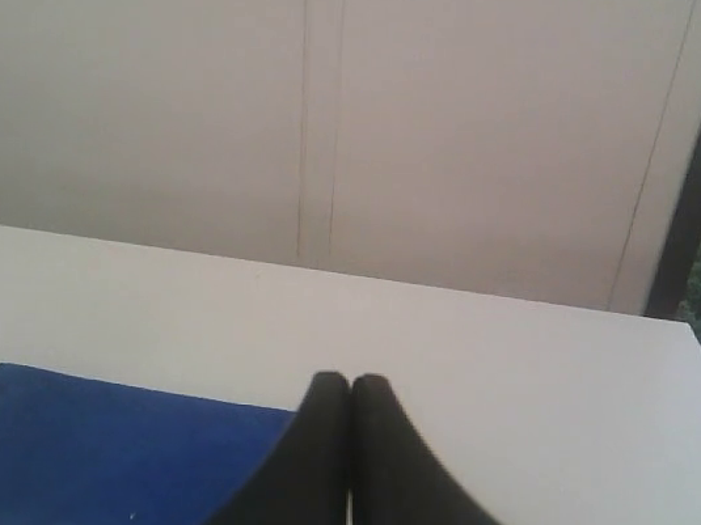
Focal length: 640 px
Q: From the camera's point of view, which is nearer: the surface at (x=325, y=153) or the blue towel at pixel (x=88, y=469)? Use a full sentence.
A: The nearer to the camera, of the surface at (x=325, y=153) and the blue towel at pixel (x=88, y=469), is the blue towel at pixel (x=88, y=469).
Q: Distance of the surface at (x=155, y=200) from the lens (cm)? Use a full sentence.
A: From where the picture was taken, the surface at (x=155, y=200) is about 123 centimeters away.
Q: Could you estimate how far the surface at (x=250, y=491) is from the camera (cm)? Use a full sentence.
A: The surface at (x=250, y=491) lies at roughly 8 centimeters from the camera.
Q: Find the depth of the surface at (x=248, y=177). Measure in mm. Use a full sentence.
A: The z-distance from the camera to the surface at (x=248, y=177) is 1182 millimeters.
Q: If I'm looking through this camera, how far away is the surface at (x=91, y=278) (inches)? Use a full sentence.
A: In this image, the depth of the surface at (x=91, y=278) is roughly 31 inches.
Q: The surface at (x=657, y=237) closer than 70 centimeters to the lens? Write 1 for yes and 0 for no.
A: 0
